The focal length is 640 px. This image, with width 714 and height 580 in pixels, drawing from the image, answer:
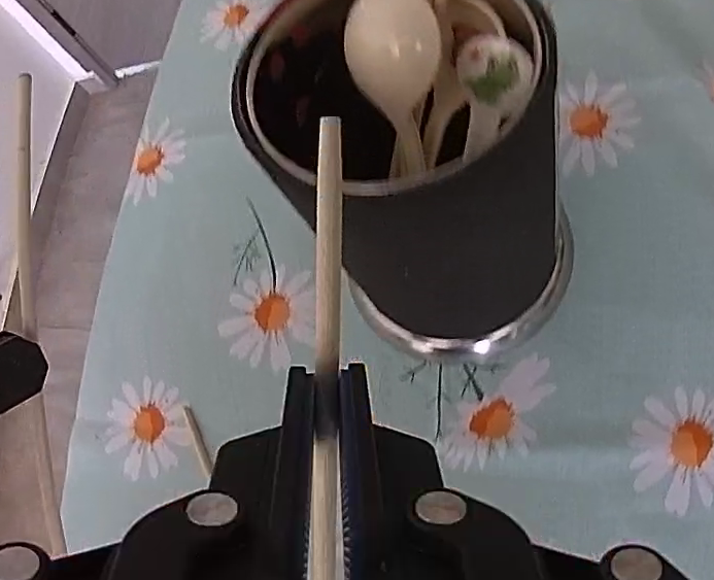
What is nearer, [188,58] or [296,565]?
[296,565]

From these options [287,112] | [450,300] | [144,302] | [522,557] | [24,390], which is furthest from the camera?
[144,302]

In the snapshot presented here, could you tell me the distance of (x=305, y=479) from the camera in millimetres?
90

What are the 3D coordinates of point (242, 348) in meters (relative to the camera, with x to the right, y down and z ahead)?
(-0.064, 0.033, 0.350)

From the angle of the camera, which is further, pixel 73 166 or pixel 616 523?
pixel 73 166

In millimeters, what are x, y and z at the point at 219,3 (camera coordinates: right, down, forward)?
(-108, -226, 457)

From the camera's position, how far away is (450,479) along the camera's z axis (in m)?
0.294

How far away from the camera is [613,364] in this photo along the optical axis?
290 millimetres

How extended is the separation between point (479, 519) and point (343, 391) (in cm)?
4.4

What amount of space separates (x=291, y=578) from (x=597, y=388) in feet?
0.818

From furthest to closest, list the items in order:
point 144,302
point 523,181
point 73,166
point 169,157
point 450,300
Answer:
point 73,166 > point 169,157 > point 144,302 > point 450,300 > point 523,181

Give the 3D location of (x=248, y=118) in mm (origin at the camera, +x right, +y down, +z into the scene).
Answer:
(-35, -55, 197)

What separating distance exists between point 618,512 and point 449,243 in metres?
0.164

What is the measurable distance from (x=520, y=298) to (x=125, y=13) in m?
1.559

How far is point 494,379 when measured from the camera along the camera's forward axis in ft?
1.000

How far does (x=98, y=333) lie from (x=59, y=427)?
47.93 inches

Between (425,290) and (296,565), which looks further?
(425,290)

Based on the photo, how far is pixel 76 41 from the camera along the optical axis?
1570 millimetres

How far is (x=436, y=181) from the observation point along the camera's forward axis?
6.62 inches

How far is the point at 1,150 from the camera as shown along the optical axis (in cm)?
147.2

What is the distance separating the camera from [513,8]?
0.192 metres

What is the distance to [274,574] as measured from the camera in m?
0.072
